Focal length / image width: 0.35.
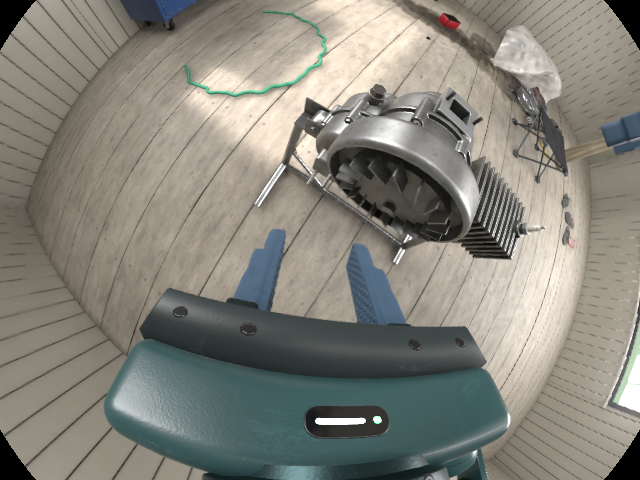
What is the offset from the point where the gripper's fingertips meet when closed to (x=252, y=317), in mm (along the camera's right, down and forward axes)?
(-17, 16, -93)

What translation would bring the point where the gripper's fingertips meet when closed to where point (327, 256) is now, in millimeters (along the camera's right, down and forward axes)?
(28, 51, 620)

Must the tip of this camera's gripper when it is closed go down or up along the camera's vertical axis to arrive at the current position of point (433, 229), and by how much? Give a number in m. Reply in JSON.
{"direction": "up", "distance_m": 0.021}

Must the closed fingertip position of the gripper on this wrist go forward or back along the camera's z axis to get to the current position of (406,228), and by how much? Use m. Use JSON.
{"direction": "forward", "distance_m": 0.212}

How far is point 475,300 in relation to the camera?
0.863 meters

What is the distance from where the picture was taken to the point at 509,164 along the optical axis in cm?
93.6

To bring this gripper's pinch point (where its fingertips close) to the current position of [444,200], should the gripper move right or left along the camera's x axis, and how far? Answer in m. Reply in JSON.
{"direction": "right", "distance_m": 0.161}

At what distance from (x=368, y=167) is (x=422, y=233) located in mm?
163

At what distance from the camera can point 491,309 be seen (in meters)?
0.880

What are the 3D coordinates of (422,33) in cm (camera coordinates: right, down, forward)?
(66.4, -133.8, 90.1)

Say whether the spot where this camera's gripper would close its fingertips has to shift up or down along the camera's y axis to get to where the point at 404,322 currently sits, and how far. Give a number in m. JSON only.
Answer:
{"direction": "down", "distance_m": 0.029}

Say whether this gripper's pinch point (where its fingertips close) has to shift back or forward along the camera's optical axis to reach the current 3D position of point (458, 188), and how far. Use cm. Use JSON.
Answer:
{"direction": "forward", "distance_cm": 5.5}

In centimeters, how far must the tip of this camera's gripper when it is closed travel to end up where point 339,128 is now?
26.8

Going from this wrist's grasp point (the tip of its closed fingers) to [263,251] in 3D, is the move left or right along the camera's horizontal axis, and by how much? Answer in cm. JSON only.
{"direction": "left", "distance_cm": 2.8}

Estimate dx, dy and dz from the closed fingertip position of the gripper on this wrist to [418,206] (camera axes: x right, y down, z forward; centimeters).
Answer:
(14.2, -5.4, 14.4)

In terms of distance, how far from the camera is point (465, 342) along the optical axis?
0.209 feet

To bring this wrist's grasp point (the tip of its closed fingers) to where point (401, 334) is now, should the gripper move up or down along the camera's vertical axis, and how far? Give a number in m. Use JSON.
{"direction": "down", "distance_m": 0.024}

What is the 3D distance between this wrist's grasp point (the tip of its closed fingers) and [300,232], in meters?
0.614

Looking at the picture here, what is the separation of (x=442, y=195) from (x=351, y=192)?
0.569 feet
